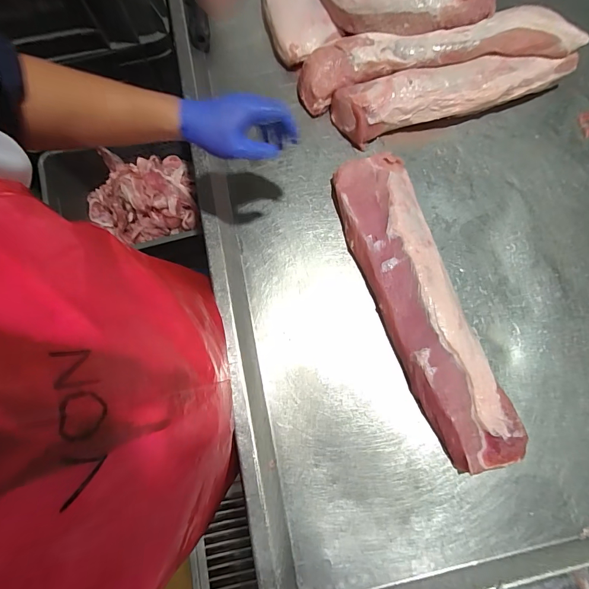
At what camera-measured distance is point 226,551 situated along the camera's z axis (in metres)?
1.264

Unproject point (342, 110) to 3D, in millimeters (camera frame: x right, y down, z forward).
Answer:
(88, -331, 642)

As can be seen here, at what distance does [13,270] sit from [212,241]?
39.0cm

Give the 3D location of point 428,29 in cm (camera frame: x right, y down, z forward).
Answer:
(24.1, -47.2, 63.3)

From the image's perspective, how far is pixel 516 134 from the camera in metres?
0.673

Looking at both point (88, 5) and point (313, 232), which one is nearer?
point (313, 232)

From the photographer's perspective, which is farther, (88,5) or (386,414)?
(88,5)

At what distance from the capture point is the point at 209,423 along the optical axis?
363mm

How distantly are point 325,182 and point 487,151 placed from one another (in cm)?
31.4

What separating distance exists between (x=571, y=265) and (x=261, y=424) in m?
0.583

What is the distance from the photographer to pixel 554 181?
642 mm

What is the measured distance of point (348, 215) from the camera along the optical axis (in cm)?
59.5

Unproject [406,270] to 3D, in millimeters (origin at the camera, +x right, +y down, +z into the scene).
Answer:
(175, -37, 550)

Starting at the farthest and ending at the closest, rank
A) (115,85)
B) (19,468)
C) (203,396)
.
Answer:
(115,85), (203,396), (19,468)

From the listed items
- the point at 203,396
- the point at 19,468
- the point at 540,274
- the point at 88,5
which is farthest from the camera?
the point at 88,5

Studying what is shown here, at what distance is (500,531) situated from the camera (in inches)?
19.79

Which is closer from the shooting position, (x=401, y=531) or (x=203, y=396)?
(x=203, y=396)

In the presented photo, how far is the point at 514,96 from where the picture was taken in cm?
65.8

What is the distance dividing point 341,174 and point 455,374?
0.371 m

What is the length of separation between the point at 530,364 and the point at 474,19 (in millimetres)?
604

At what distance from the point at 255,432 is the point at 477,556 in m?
0.356

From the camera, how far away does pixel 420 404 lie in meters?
0.537

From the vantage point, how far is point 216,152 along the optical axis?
45.9 centimetres
